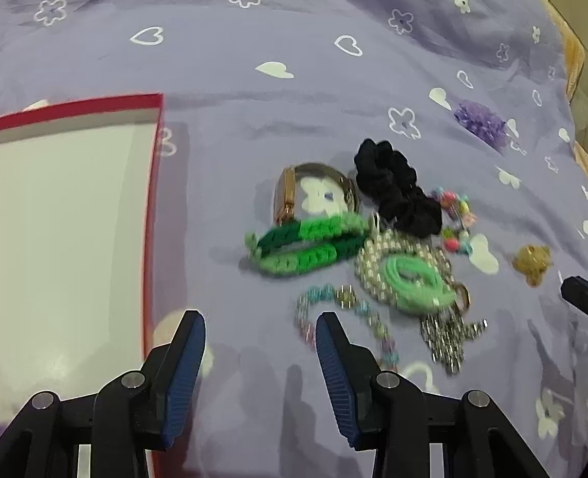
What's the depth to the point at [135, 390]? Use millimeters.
70 millimeters

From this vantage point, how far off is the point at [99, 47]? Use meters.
0.241 meters

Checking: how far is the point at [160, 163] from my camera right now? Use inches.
8.4 inches

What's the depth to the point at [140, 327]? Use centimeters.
15.2 centimeters

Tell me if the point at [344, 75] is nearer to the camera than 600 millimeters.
Yes

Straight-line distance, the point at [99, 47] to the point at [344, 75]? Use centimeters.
26.8 centimeters

